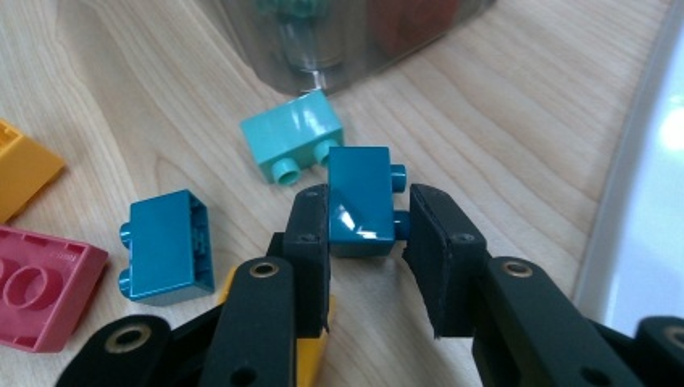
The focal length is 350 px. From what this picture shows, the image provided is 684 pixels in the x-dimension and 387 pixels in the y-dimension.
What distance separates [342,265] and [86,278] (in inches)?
3.17

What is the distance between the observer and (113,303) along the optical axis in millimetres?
114

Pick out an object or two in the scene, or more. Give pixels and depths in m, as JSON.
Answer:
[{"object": "light teal brick", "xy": [294, 137], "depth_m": 0.119}, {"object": "dark teal brick", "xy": [358, 202], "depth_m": 0.090}]

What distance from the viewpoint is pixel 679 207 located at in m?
0.103

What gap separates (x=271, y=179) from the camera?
0.126 metres

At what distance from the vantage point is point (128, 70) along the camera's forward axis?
6.23 inches

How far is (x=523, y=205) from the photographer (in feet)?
0.386

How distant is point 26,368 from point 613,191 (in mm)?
193

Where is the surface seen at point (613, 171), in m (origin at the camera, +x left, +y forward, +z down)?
(-0.093, 0.119, -0.007)

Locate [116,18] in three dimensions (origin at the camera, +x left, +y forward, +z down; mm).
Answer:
(112, 174, -88)

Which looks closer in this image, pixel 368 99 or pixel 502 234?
pixel 502 234

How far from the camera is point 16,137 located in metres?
0.117

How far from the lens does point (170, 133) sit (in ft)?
0.464

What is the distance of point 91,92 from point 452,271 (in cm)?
16.8

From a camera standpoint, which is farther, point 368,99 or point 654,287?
point 368,99

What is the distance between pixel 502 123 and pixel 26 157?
0.560 feet

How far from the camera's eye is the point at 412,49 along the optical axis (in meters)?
0.145

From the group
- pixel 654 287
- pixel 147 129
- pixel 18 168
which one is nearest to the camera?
pixel 654 287
